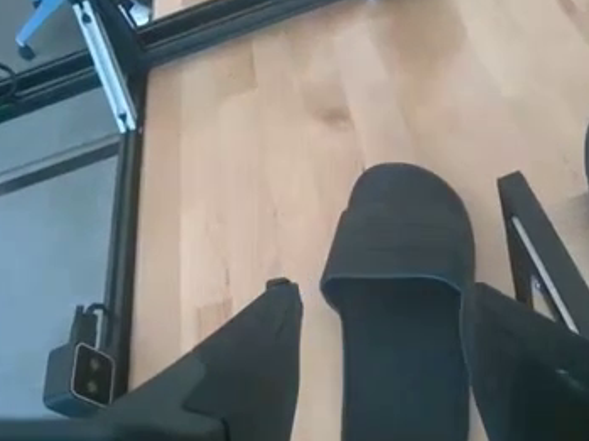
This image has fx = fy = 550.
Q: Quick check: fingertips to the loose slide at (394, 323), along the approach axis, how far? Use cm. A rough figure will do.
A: 24
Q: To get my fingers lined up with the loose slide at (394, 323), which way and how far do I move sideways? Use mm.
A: 30 to the right
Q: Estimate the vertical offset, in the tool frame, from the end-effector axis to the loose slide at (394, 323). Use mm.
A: 148 down
